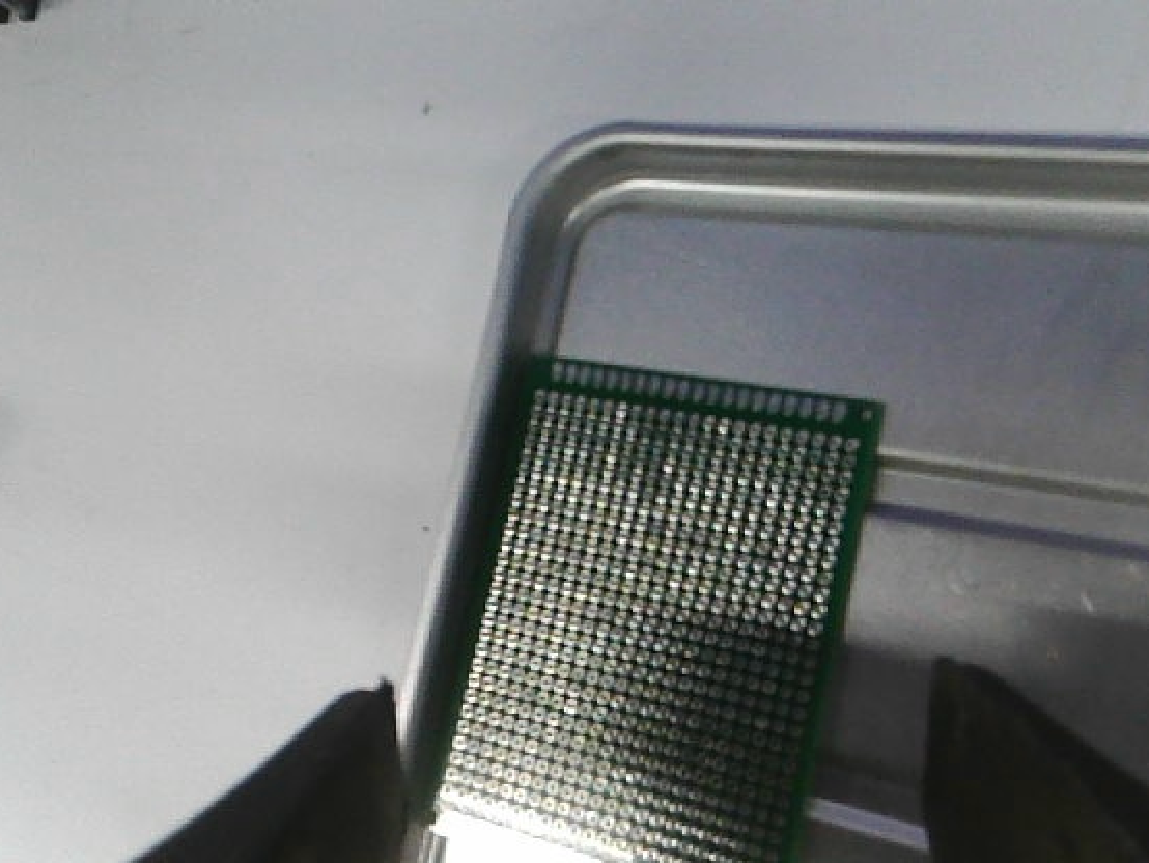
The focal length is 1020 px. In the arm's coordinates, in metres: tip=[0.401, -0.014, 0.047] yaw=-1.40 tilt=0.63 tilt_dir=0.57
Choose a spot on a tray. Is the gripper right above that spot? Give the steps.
Tray: pixel (1075, 316)
Where the gripper would land: (740, 738)
Gap right in the picture ≈ 0.053 m
Gap up in the picture ≈ 0.060 m
Picture right, in the arm's axes = (cos(yaw), sin(yaw)) = (cos(-1.40), sin(-1.40)) = (0.170, -0.985)
Picture up, in the arm's axes = (-sin(yaw), cos(yaw)) = (0.985, 0.170)
Move = gap right × picture right + gap up × picture up = 0.053 × (0.170, -0.985) + 0.060 × (0.985, 0.170) = (0.068, -0.042) m
Goal = tip + move = (0.401, -0.014) + (0.068, -0.042) = (0.469, -0.056) m
Distance to move = √(0.068² + (-0.042)²) = 0.080 m
Lined up (within 0.02 m)? 0.080 ≥ 0.02, so no
